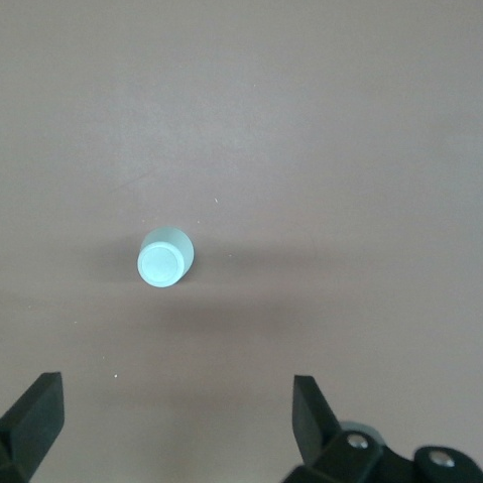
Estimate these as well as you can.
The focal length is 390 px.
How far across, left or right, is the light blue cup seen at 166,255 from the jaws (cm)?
left by 3.6
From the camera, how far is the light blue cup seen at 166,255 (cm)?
46.8
